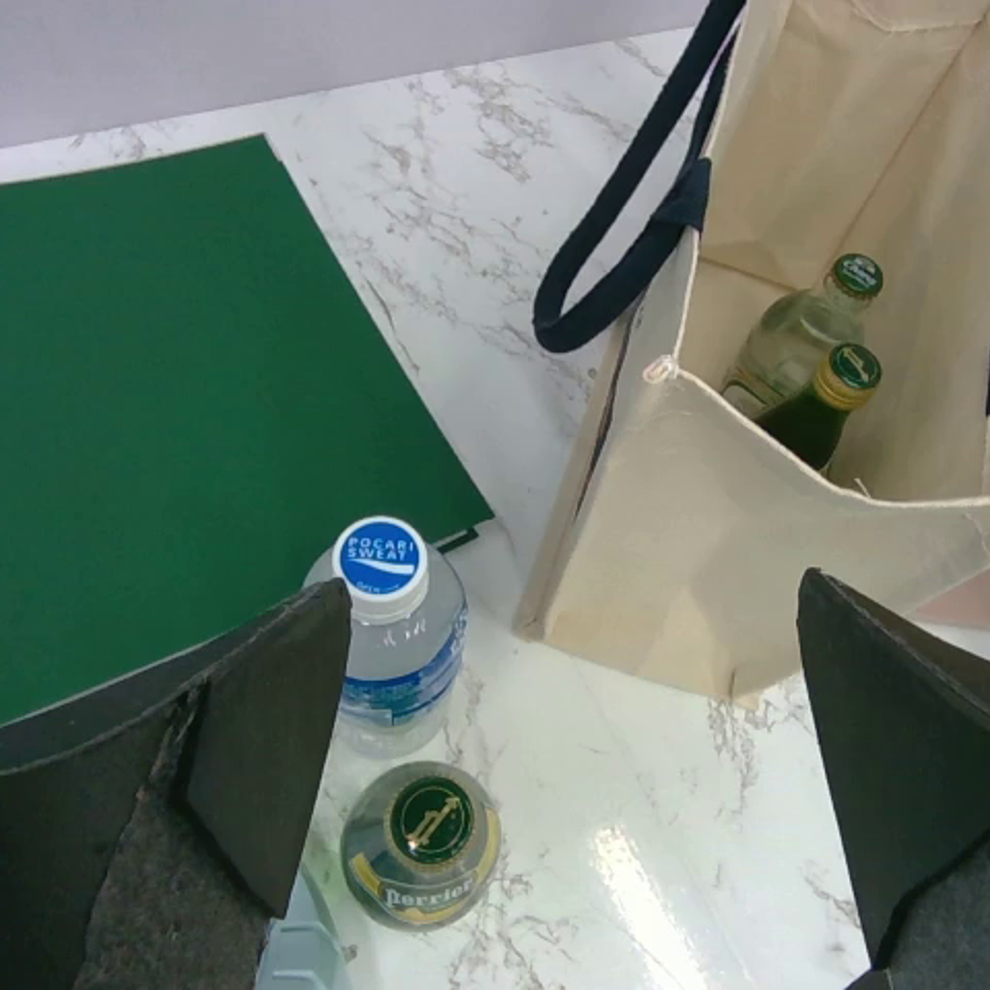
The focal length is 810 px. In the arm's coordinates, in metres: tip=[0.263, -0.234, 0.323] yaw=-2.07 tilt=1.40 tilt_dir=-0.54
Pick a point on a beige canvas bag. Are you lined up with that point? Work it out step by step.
Beige canvas bag: at (883, 128)
Going straight down, the gripper lands at: (459, 828)
Gap right in the picture ≈ 0.212 m
Gap up in the picture ≈ 0.367 m
Picture right, in the arm's axes = (cos(yaw), sin(yaw)) = (cos(-2.07), sin(-2.07)) = (-0.479, -0.878)
Picture up, in the arm's axes = (-sin(yaw), cos(yaw)) = (0.878, -0.479)
Move = gap right · picture right + gap up · picture up = 0.212 · (-0.479, -0.878) + 0.367 · (0.878, -0.479) = (0.221, -0.362) m
Target = tip + move = (0.263, -0.234) + (0.221, -0.362) = (0.484, -0.596) m
Length of the move = √(0.221² + (-0.362)²) = 0.424 m
Lined up (within 0.02 m)? 0.424 ≥ 0.02, so no
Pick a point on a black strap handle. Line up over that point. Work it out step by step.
Black strap handle: at (562, 331)
Going straight down, the gripper lands at: (459, 828)
Gap right in the picture ≈ 0.018 m
Gap up in the picture ≈ 0.169 m
Picture right, in the arm's axes = (cos(yaw), sin(yaw)) = (cos(-2.07), sin(-2.07)) = (-0.479, -0.878)
Picture up, in the arm's axes = (-sin(yaw), cos(yaw)) = (0.878, -0.479)
Move = gap right · picture right + gap up · picture up = 0.018 · (-0.479, -0.878) + 0.169 · (0.878, -0.479) = (0.140, -0.097) m
Target = tip + move = (0.263, -0.234) + (0.140, -0.097) = (0.403, -0.331) m
Length of the move = √(0.140² + (-0.097)²) = 0.170 m
Lined up already (within 0.02 m)? 0.170 ≥ 0.02, so no
